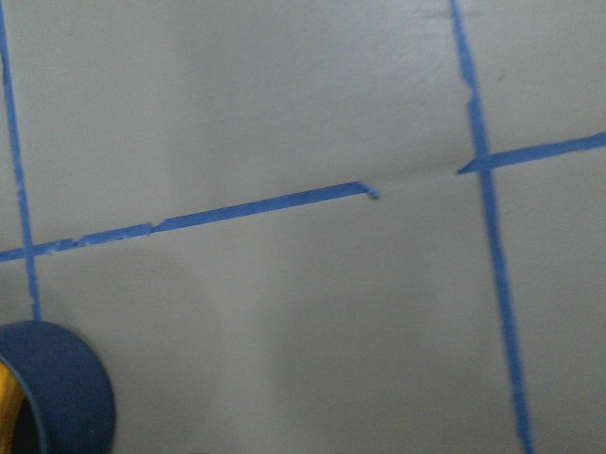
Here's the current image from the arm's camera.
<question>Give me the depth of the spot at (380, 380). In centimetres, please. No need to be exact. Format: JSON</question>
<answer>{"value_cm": 33}</answer>
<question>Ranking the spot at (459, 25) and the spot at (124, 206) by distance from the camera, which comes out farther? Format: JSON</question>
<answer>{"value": "spot at (124, 206)"}</answer>
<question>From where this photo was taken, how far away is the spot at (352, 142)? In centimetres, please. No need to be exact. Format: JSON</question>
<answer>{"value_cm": 34}</answer>
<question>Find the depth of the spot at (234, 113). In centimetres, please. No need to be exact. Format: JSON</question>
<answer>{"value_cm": 36}</answer>
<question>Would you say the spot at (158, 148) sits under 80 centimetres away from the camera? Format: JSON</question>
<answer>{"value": true}</answer>
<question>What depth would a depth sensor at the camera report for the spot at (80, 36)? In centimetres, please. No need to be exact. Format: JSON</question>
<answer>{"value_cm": 39}</answer>
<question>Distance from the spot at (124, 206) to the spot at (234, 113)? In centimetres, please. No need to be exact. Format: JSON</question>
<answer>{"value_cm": 13}</answer>
